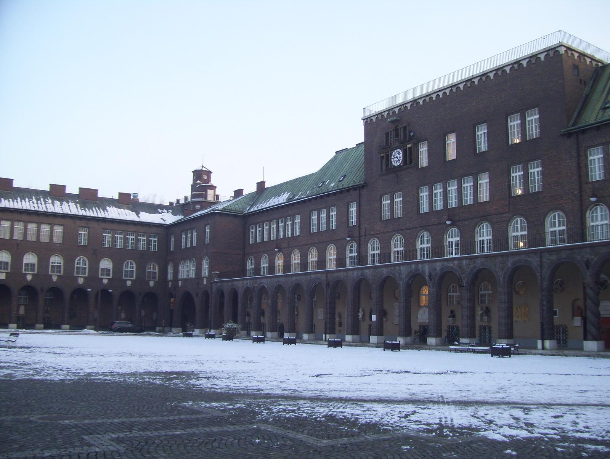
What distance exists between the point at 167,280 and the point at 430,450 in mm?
62785

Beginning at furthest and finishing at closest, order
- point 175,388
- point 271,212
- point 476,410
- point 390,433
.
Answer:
point 271,212, point 175,388, point 476,410, point 390,433

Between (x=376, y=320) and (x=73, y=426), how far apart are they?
31.1 metres

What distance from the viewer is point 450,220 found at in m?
37.5

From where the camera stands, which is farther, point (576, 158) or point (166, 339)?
point (166, 339)

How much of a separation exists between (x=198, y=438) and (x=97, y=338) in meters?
40.2

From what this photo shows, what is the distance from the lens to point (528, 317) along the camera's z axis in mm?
33969

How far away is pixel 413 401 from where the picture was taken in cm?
1297

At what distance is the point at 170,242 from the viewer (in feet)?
227

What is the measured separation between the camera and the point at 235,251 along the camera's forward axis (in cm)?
6022

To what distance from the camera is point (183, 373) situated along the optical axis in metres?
19.1

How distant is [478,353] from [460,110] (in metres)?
16.3

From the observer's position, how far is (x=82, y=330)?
61594 mm

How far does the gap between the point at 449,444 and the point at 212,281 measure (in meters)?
51.3

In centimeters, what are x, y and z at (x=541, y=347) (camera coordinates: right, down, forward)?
(1198, 597, 2977)

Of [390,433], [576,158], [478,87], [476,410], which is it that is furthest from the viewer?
[478,87]

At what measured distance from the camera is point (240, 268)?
6028cm

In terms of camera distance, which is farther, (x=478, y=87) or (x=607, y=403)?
(x=478, y=87)

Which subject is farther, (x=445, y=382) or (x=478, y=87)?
(x=478, y=87)

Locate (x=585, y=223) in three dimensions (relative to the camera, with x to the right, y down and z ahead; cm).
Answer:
(1444, -30, 3036)

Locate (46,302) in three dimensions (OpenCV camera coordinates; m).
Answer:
(-27.49, 7.80, 62.56)

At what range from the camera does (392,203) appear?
4247cm

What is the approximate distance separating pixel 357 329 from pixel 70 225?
121 feet
